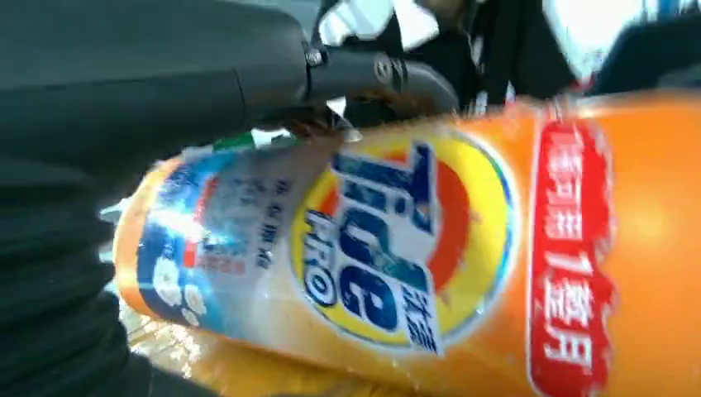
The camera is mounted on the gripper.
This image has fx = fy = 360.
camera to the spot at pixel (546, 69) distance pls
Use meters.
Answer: 0.537 m.
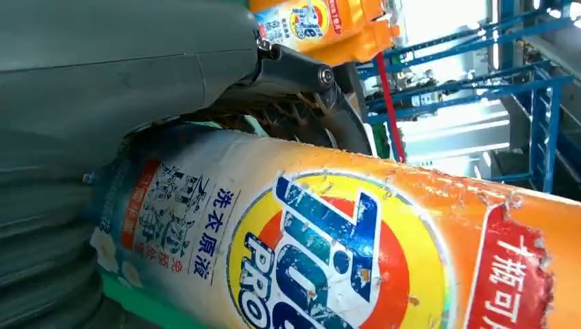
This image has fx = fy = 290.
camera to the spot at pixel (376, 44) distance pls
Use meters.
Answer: 0.448 m.
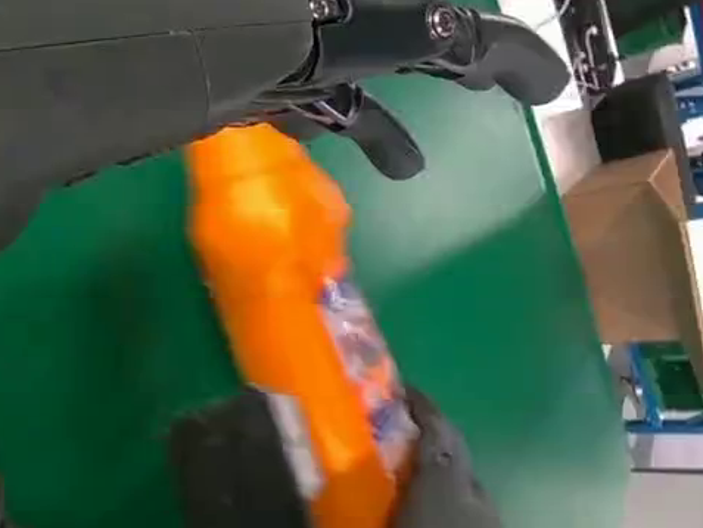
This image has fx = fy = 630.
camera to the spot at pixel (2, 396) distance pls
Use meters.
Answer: 0.226 m.
